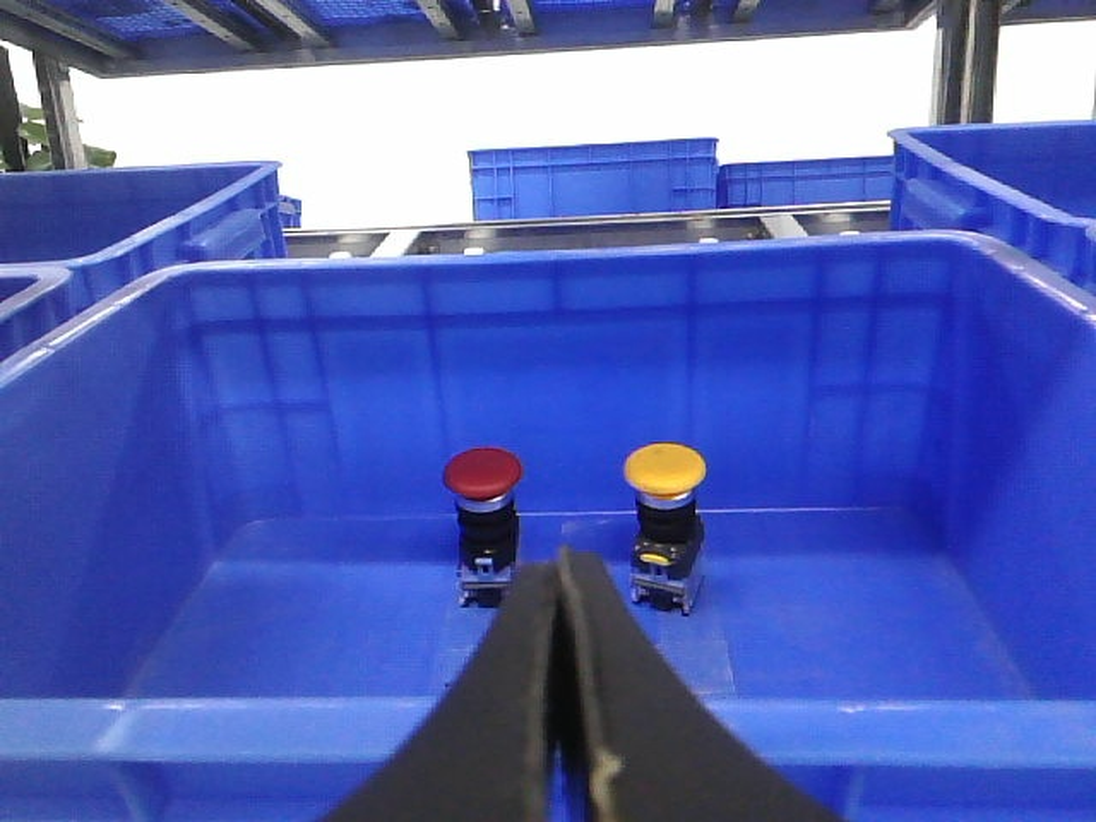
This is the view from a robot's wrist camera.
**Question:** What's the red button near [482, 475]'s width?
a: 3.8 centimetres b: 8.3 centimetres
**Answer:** a

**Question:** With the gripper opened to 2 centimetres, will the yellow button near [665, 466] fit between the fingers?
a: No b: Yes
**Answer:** a

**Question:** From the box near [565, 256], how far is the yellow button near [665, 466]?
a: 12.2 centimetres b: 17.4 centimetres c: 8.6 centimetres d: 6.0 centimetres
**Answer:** a

